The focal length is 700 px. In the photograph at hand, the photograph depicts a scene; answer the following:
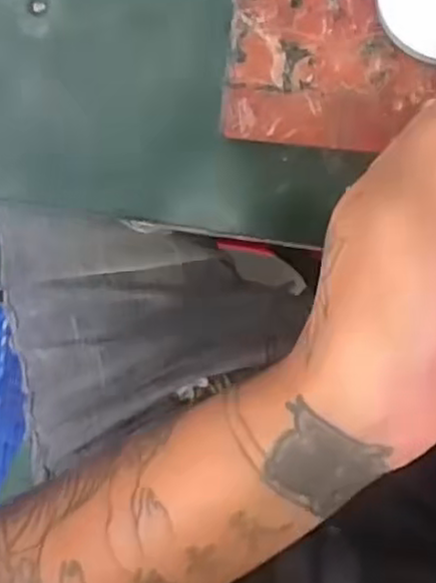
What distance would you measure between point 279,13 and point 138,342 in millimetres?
284

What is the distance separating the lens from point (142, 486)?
27.5 centimetres

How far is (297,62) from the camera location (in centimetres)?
28.8

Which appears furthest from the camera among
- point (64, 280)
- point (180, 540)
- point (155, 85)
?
point (64, 280)

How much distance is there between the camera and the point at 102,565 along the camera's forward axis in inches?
11.05

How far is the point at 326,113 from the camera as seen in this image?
29.5 centimetres

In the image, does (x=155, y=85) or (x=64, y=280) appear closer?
(x=155, y=85)

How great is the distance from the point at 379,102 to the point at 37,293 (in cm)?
29.9

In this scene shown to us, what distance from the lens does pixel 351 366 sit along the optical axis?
0.234 m

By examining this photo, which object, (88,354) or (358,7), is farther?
(88,354)

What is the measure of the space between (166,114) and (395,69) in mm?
111

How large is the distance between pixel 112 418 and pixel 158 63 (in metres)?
0.274

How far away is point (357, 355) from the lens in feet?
0.760

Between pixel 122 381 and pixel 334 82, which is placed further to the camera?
pixel 122 381

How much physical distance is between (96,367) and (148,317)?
0.049 m

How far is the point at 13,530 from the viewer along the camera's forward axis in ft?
0.995

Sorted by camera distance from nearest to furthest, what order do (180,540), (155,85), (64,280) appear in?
(180,540) < (155,85) < (64,280)

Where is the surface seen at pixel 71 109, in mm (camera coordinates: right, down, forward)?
(-70, -87, 329)

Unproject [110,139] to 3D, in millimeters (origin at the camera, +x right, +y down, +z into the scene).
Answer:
(-52, -74, 336)

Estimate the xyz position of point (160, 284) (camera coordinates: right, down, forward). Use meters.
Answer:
(-0.041, -0.007, 0.507)

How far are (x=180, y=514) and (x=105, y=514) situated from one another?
0.032 meters

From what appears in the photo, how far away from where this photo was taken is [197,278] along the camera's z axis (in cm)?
51.0

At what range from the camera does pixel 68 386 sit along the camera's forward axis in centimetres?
51.2
